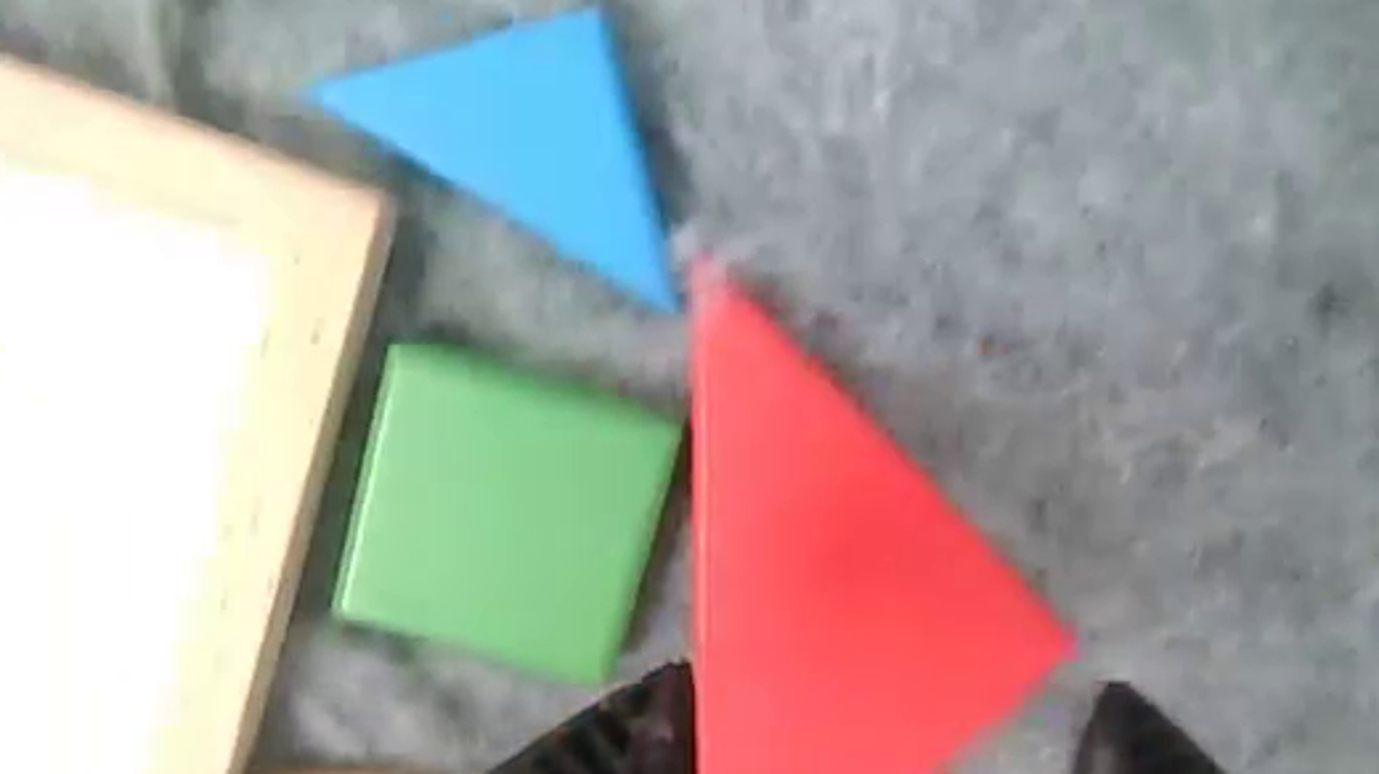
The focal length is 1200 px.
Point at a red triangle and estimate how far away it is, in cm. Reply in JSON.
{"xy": [836, 581], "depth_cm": 14.9}
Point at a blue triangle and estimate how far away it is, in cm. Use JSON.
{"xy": [521, 128], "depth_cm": 13.2}
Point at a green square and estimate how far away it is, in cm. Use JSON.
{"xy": [505, 510], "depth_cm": 14.4}
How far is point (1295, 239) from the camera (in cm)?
14.4
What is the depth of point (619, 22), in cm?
13.7
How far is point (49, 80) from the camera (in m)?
0.13
